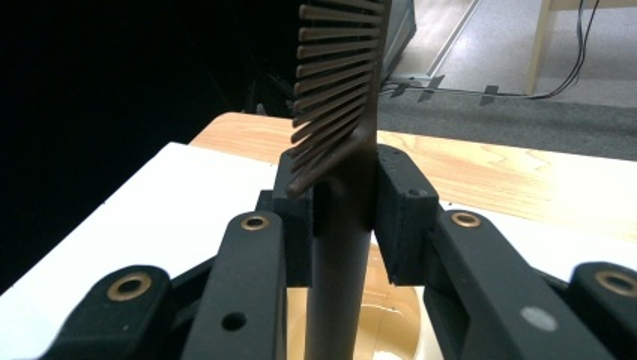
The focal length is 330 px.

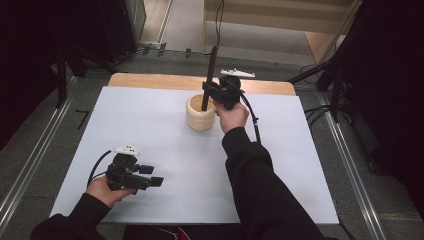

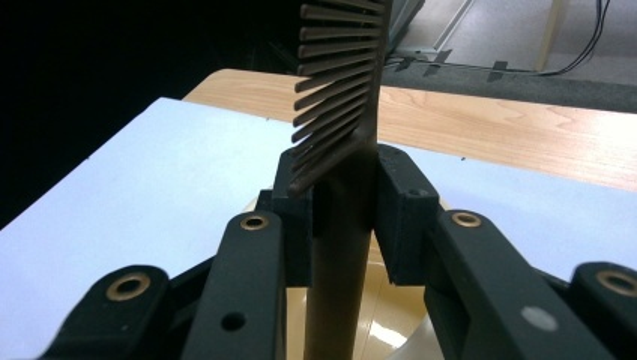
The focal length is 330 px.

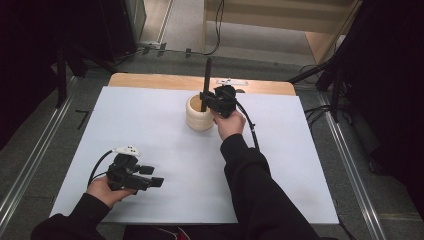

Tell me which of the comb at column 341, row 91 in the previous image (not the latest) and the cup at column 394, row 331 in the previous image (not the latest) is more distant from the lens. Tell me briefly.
Farther: the cup
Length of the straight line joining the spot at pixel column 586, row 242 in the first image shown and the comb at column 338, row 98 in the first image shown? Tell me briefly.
That's roughly 240 mm.
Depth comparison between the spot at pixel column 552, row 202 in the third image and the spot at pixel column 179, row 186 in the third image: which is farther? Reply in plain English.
The spot at pixel column 179, row 186 in the third image.
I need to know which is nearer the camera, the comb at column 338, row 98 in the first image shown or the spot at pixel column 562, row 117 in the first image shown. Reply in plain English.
Should be the comb at column 338, row 98 in the first image shown.
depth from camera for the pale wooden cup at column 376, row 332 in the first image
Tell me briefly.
Depth: 226 mm.
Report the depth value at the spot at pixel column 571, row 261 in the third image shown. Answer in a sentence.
The camera is 182 mm from the spot at pixel column 571, row 261 in the third image shown.
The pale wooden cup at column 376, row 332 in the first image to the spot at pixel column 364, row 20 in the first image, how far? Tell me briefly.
Best guess: 208 mm.
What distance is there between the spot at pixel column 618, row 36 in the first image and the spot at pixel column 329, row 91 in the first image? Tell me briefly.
I'd say 1969 mm.
